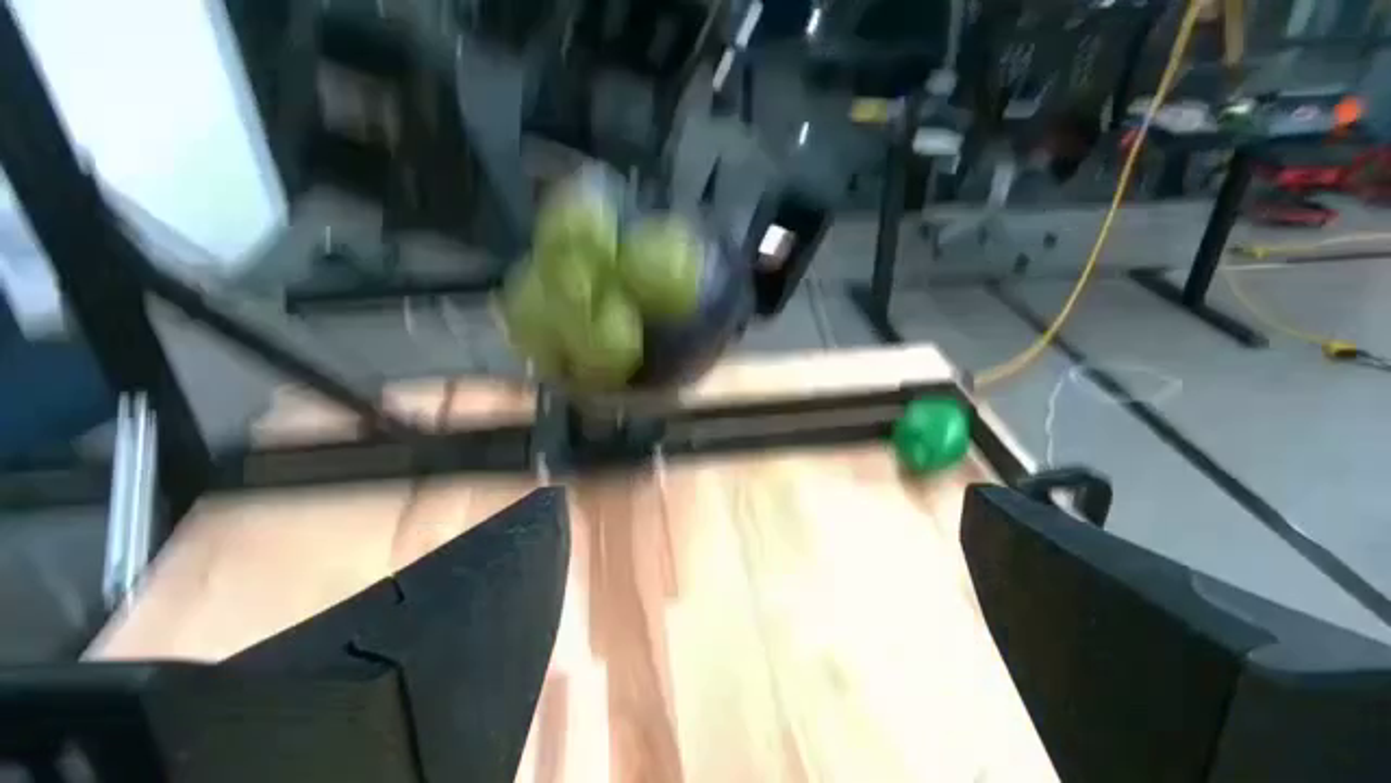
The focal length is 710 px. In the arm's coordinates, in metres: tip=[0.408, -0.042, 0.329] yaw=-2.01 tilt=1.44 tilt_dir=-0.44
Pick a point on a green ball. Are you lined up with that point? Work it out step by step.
Green ball: at (663, 249)
Spot straight below the gripper: below the image
Gap right in the image ≈ -0.022 m
Gap up in the image ≈ 0.088 m
Image right, in the arm's axes = (cos(yaw), sin(yaw)) = (cos(-2.01), sin(-2.01)) = (-0.425, -0.905)
Image up, in the arm's axes = (-sin(yaw), cos(yaw)) = (0.905, -0.425)
Move = gap right × image right + gap up × image up = -0.022 × (-0.425, -0.905) + 0.088 × (0.905, -0.425) = (0.089, -0.017) m
Target = tip + move = (0.408, -0.042) + (0.089, -0.017) = (0.497, -0.059) m
Length of the move = √(0.089² + (-0.017)²) = 0.091 m
Lined up (within 0.02 m)? 0.091 ≥ 0.02, so no
